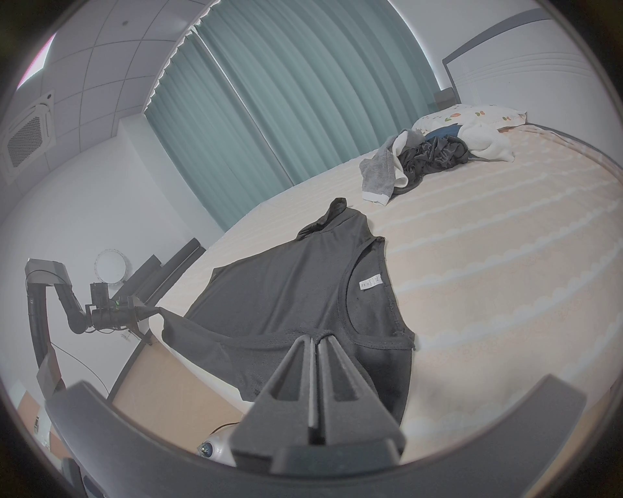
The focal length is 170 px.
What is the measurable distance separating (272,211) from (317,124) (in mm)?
1048

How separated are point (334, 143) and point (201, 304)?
5.381 feet

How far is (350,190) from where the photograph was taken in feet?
1.928

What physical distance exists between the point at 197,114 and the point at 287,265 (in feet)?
7.872

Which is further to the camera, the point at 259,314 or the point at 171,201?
the point at 171,201

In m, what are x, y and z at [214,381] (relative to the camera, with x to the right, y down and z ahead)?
(-0.160, 0.219, 0.210)

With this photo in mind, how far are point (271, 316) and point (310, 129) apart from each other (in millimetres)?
1692

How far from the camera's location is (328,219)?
0.445 meters

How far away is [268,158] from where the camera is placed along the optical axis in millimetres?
1693

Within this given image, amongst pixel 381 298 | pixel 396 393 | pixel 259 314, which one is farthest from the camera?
pixel 259 314

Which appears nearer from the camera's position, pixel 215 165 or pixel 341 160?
pixel 341 160

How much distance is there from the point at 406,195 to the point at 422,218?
0.123 meters

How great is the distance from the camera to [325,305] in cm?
22.8

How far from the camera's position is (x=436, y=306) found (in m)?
0.151

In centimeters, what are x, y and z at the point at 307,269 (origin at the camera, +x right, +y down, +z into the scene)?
(-0.7, 3.9, 33.1)

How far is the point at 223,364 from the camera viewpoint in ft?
0.710

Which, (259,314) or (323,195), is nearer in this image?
(259,314)

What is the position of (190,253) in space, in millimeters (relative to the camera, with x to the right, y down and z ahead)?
(-1775, 62, 2148)

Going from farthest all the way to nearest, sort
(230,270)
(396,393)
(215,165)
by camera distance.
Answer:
(215,165)
(230,270)
(396,393)

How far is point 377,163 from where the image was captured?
1.295 feet

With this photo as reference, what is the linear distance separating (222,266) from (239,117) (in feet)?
5.726

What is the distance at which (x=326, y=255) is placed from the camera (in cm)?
33.4

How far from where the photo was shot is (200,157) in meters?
1.848
